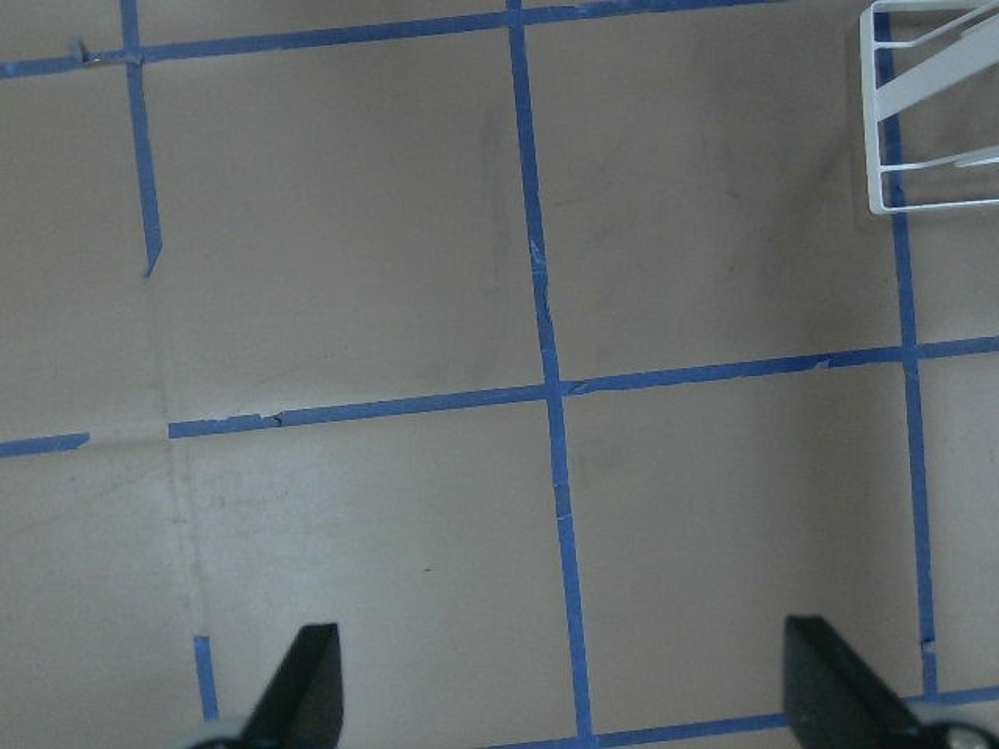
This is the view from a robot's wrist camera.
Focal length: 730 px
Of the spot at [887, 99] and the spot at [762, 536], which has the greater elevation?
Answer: spot at [887, 99]
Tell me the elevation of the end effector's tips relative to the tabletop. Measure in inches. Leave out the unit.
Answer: 12.5
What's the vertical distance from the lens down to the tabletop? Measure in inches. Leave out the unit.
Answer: 18.6
